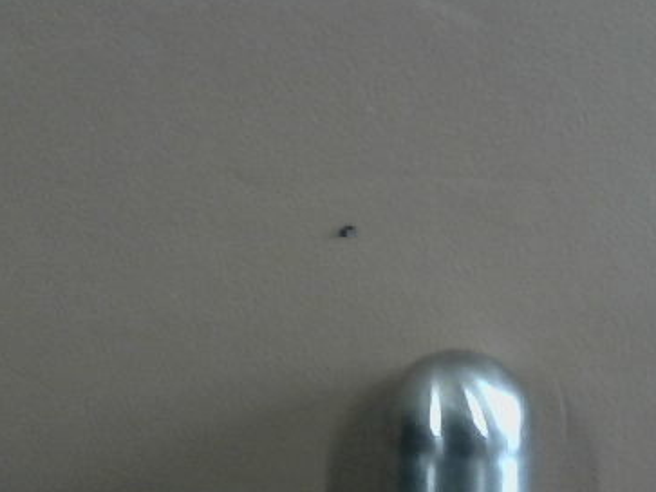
Question: Depth to the surface at (535,158), please. (Unit: centimetres) Tell me briefly.
Answer: Close to 13.6 cm.

Question: How far does the surface at (405,360) lie from the point of view of this shot? (Unit: centimetres) Tell me briefly.
Answer: Around 14.6 cm.

Question: What's the depth of the surface at (329,482) in this frame? (Unit: centimetres) Tell me briefly.
Answer: I'd say 15.2 cm.

Question: What's the camera depth reading for the surface at (646,491)? (Unit: centimetres) Tell me briefly.
Answer: Somewhere near 14.5 cm.

Question: What's the depth of the surface at (447,120) in this frame? (Unit: centimetres) Tell me briefly.
Answer: I'd say 13.7 cm.

